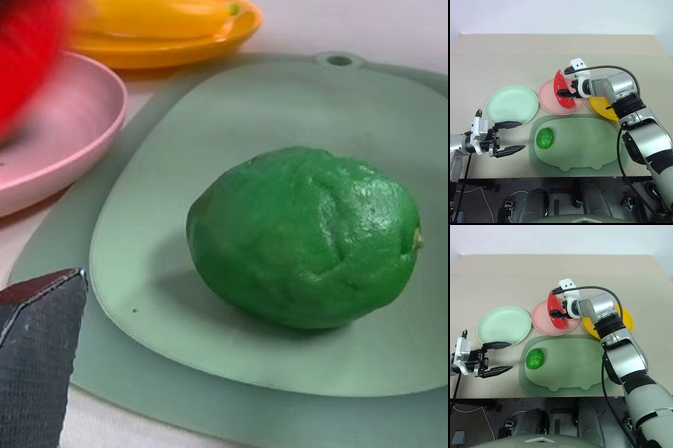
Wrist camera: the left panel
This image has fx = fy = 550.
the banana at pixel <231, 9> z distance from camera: 42.9 cm
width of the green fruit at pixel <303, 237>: 6.3 cm
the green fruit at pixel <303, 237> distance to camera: 14.3 cm
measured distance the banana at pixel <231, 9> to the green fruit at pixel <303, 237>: 34.0 cm
